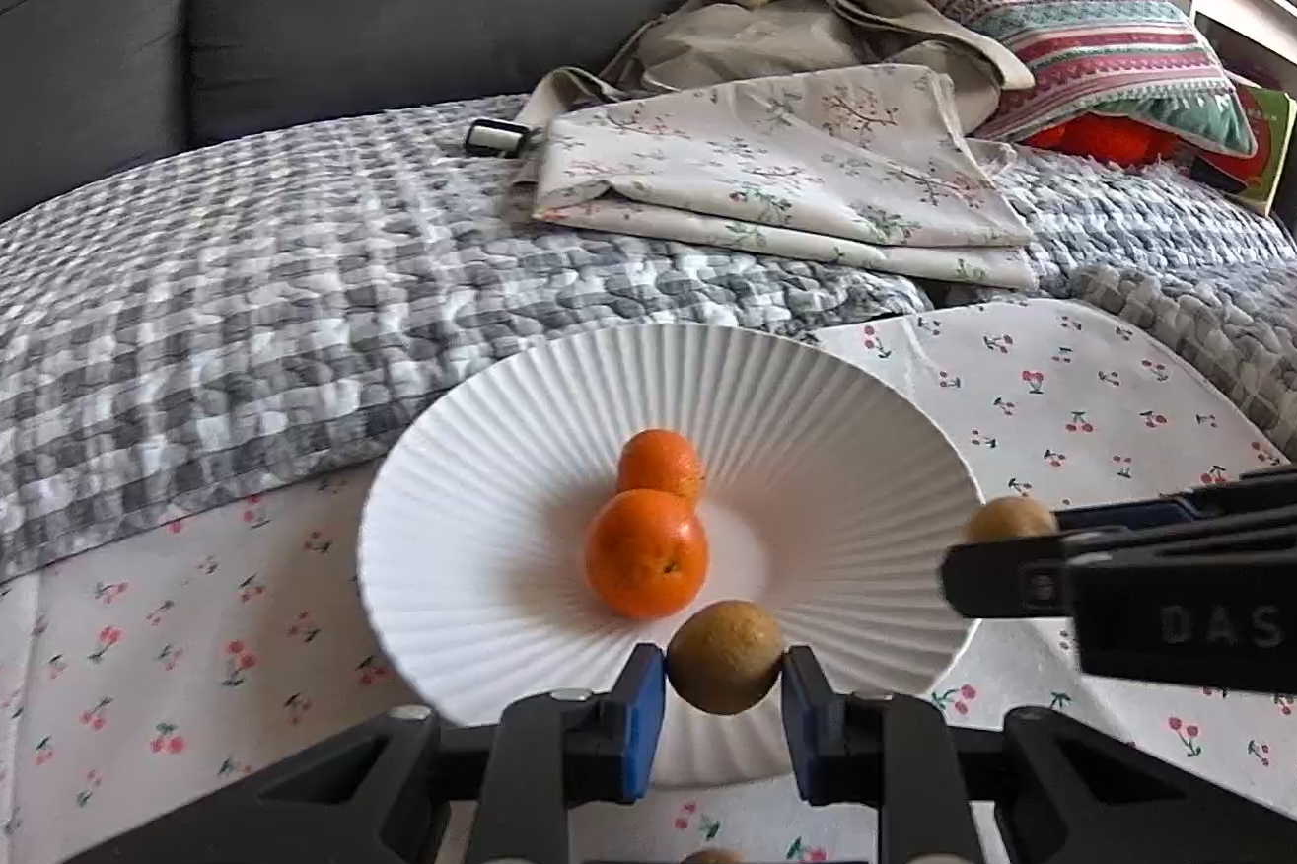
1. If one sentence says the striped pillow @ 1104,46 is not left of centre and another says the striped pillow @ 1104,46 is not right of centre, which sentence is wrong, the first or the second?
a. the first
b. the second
b.
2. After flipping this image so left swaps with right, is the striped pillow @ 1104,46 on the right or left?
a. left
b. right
a.
